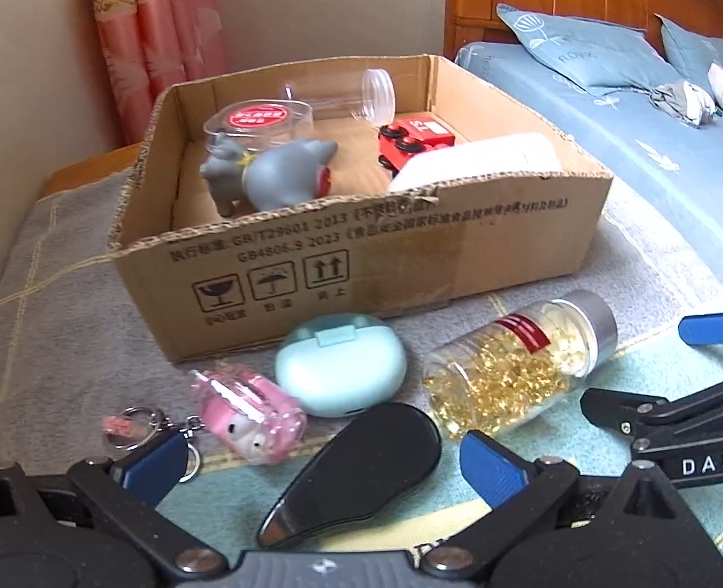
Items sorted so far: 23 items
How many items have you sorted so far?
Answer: I have sorted 23 items so far.
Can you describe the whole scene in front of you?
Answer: An open cardboard box sits on a cloth-covered surface, holding a gray animal figure, a red toy vehicle, clear plastic containers and a white object. In front of it are a pink character keychain, a light teal case, a black object with a rounded end and a clear bottle of gold flakes. A bed with blue pillows and a pink curtain are in the background, and black gripper parts with blue pads are at the bottom and right.
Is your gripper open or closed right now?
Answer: It's open.
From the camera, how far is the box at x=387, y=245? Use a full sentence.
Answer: The box at x=387, y=245 sits 18.8 centimeters from the camera.
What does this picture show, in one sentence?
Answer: It shows a cardboard box of toys and containers on a cloth-covered surface, with several small items in front of it and a bed behind.
